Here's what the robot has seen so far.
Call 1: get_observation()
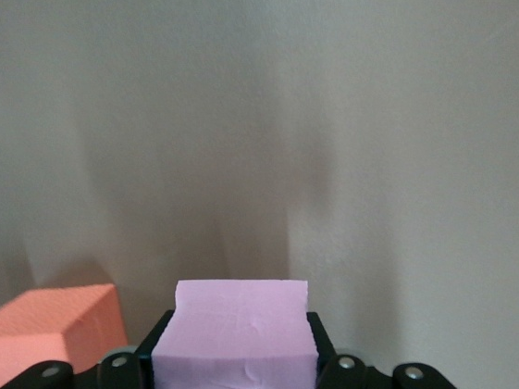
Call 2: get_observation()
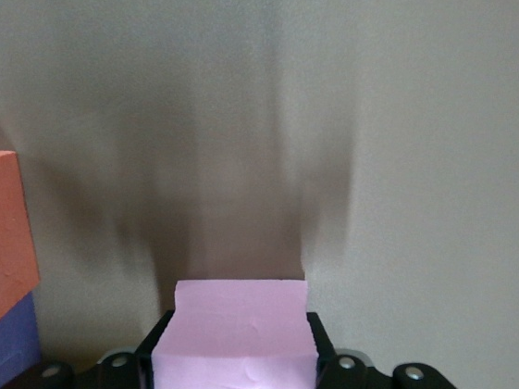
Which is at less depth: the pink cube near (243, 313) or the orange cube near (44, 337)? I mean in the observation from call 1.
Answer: the pink cube
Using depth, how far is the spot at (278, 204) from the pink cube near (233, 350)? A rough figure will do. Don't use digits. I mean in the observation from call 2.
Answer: seven centimetres
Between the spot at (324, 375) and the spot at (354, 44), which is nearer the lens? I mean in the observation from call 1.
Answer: the spot at (324, 375)
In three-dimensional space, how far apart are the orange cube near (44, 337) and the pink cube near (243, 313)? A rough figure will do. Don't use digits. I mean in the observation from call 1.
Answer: ten centimetres
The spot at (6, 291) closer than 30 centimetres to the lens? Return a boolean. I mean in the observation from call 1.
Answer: true
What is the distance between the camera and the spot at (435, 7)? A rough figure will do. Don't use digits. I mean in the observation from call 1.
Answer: nineteen centimetres
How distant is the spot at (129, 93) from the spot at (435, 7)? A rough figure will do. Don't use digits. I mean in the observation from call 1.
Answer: seventeen centimetres
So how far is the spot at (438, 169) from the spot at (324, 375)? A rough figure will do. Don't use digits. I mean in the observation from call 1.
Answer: fifteen centimetres
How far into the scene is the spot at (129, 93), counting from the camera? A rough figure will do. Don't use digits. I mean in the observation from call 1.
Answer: twenty-one centimetres
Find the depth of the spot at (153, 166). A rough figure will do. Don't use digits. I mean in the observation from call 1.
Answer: twenty-two centimetres
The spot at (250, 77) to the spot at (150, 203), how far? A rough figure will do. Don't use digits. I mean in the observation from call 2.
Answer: seven centimetres
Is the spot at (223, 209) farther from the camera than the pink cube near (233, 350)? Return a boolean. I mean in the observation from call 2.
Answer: true
